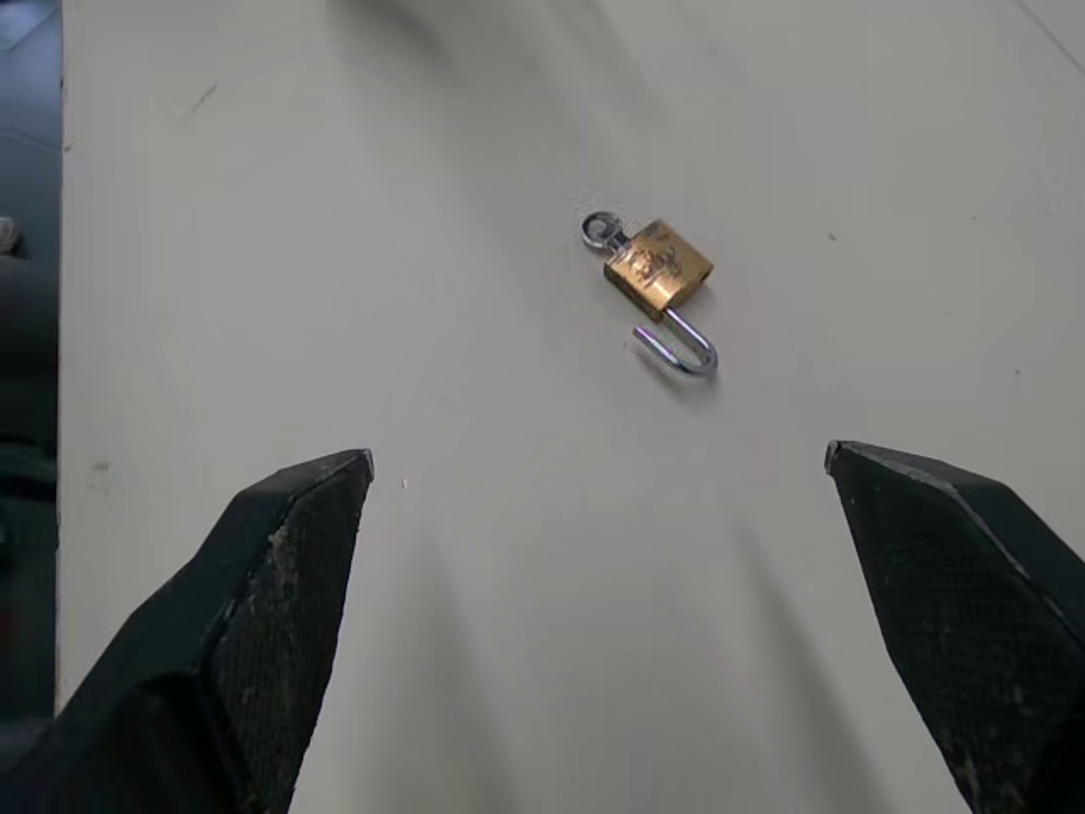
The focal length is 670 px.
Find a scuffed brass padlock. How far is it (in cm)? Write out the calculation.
Position in the image: (653, 263)
Edges: (635, 303), (710, 263)
Size in pixels = sqrt((710 - 635)^2 + (303 - 263)^2) = 85 px
Real size ≈ 2.6 cm
Distance = focal length * real size / size in pixels = 670 * 2.6 / 85 = 20.5 cm
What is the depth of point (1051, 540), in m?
0.067
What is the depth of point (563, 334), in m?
0.192
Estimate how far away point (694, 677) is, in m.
0.154
